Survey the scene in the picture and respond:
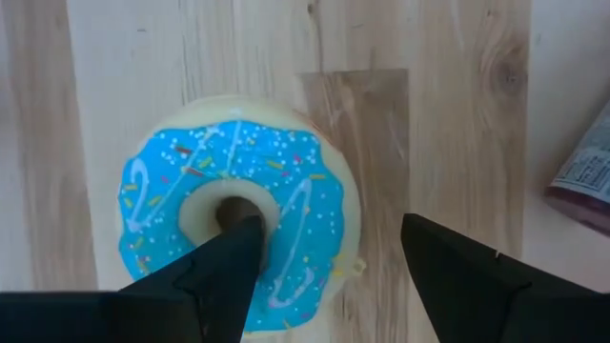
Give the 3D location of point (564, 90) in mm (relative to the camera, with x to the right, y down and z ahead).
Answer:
(95, -31, 113)

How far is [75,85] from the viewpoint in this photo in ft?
0.399

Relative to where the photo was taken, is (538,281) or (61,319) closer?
(61,319)

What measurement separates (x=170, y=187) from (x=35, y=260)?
0.090 metres

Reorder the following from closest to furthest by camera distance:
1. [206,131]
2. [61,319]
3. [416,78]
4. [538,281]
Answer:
[61,319] < [538,281] < [206,131] < [416,78]

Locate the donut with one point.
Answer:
[239, 205]

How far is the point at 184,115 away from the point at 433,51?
0.091 m

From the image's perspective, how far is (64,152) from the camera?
12.5cm

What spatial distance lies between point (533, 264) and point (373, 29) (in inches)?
4.35

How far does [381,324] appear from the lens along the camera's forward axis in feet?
0.412

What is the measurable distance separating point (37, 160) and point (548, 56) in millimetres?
203

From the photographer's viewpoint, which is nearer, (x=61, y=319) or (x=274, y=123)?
(x=61, y=319)

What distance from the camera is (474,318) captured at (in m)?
0.069

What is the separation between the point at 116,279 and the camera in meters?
0.129

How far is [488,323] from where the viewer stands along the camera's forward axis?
0.064 m

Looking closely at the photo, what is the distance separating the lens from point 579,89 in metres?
0.112

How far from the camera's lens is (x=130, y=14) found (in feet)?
0.386

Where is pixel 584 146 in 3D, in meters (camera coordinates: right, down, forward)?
(0.093, -0.010, 0.102)
